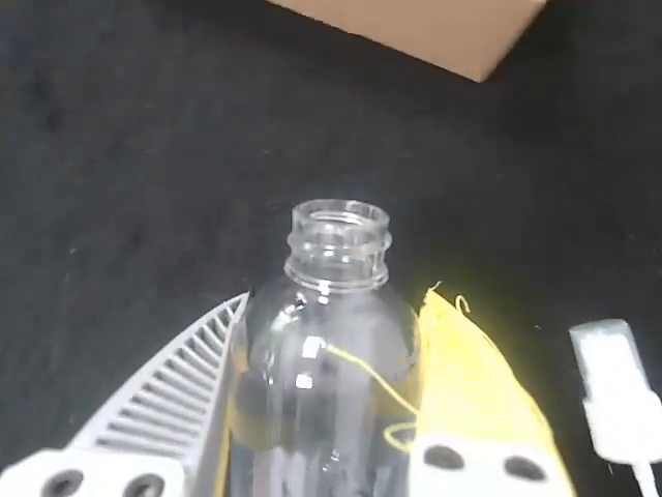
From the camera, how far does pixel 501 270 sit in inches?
6.89

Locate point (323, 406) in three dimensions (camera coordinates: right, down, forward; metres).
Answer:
(0.001, 0.035, 0.100)

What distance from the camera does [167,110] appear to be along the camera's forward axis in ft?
0.603

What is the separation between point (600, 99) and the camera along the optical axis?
0.181m

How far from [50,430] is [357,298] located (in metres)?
0.137

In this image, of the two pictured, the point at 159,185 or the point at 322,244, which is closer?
the point at 322,244

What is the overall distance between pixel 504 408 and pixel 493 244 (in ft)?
0.320

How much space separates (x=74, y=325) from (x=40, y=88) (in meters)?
0.094

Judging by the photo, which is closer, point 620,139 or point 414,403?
point 414,403

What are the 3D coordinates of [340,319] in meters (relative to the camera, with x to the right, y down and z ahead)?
(0.005, 0.017, 0.104)

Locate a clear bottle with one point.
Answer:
[331, 372]

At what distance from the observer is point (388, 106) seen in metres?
0.182

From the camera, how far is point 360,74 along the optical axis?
0.184 metres

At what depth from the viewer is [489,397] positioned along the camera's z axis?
92 mm

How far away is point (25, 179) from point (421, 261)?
15.5cm

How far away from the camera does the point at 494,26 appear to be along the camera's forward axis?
15.4cm

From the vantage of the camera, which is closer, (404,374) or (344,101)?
(404,374)

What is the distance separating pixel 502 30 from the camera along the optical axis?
0.154m
